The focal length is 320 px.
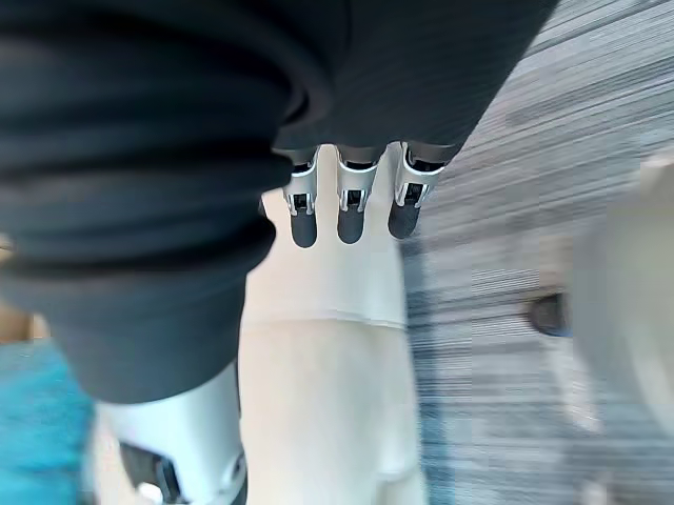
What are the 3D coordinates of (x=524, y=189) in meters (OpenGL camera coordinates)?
(0.332, 0.129, -0.542)

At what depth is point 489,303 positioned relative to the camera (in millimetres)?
547

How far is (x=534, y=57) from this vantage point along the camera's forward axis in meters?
0.563

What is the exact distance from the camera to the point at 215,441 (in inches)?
2.66

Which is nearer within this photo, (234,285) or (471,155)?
(234,285)

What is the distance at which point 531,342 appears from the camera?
0.513 meters

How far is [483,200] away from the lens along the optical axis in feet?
1.876

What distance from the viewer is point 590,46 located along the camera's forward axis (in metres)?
0.522

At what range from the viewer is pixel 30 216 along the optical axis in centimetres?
4.3

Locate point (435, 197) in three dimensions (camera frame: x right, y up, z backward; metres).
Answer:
(0.205, 0.132, -0.615)

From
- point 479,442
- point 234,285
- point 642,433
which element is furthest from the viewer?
point 479,442

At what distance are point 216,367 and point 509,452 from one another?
0.613 metres

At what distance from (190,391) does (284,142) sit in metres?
0.056

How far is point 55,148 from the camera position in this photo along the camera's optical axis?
0.040 metres

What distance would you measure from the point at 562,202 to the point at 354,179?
51.6 cm

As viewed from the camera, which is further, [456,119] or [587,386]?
[587,386]

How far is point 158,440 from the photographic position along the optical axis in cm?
6.1

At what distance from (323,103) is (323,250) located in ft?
0.881

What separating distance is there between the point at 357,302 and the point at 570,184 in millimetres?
415

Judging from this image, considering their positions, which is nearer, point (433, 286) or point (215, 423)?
point (215, 423)

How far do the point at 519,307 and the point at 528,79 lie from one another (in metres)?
0.404

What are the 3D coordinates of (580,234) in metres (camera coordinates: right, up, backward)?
(0.390, 0.049, -0.494)

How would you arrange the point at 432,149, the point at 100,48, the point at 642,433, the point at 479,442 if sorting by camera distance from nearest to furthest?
the point at 100,48 < the point at 432,149 < the point at 642,433 < the point at 479,442
